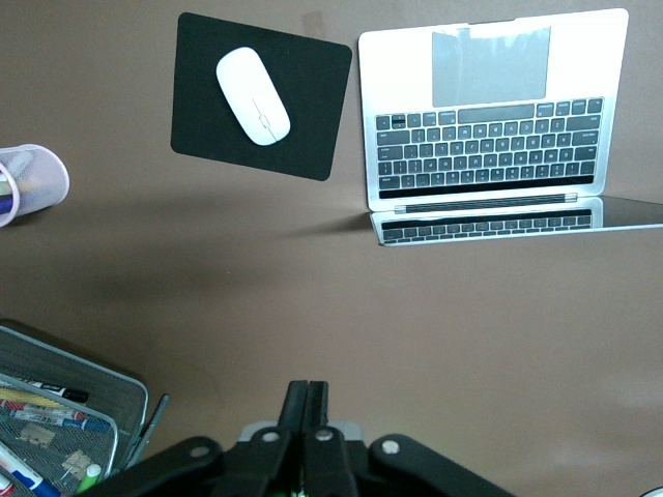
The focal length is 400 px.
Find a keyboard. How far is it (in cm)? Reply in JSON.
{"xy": [521, 145], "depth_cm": 49.3}
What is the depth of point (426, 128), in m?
0.489
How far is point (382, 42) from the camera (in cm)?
45.8
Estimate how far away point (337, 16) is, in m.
0.457
